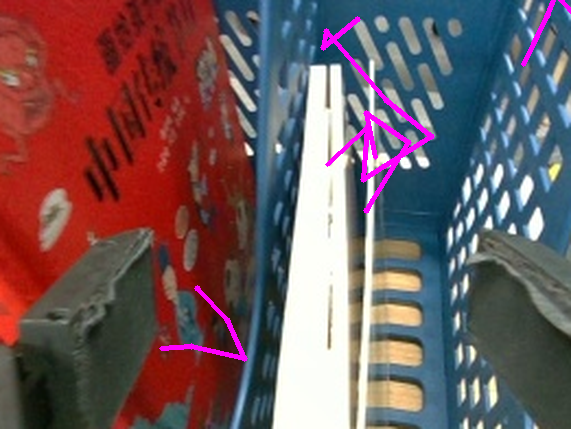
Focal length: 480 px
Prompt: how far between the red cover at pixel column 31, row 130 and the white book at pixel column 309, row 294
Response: Approximately 2.8 inches.

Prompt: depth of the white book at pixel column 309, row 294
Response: It's about 4.6 inches away.

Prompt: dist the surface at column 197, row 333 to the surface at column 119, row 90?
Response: Approximately 3.4 inches.

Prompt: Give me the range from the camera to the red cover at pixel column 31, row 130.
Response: 3.3 inches, roughly.

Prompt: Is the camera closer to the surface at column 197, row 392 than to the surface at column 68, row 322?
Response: no

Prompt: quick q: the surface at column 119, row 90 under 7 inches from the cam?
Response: yes

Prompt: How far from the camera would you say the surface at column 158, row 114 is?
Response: It's about 5.6 inches away.

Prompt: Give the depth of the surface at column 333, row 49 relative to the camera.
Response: Approximately 9.3 inches.

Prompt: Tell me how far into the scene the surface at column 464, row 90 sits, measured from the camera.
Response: Close to 9.3 inches.

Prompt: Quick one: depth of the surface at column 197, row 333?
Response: Its depth is about 6.4 inches.

